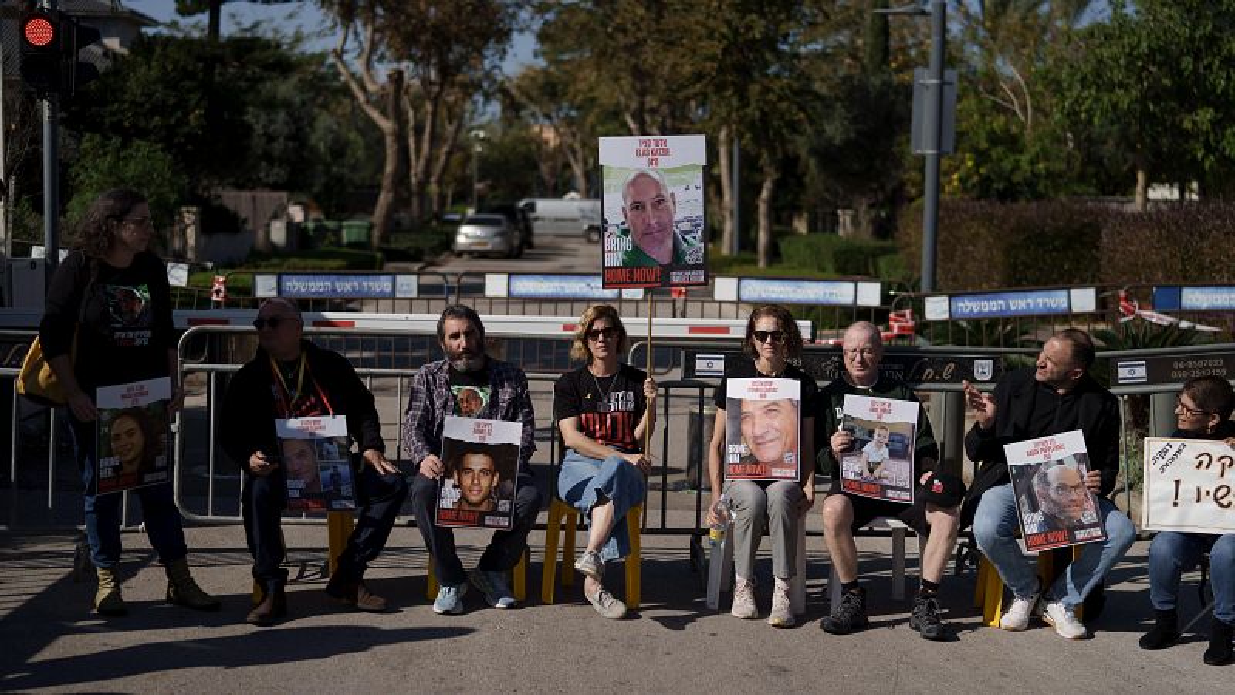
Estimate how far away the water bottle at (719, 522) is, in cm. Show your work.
Endpoints: (726, 494), (711, 544)
True size ≈ 24.7 cm
Size in pixels = √((726 − 711)² + (544 − 494)²) = 52 px
Focal length ≈ 1540 px
Distance = focal length × true size / size in pixels = 1540 × 24.7 / 52 = 731.5 cm
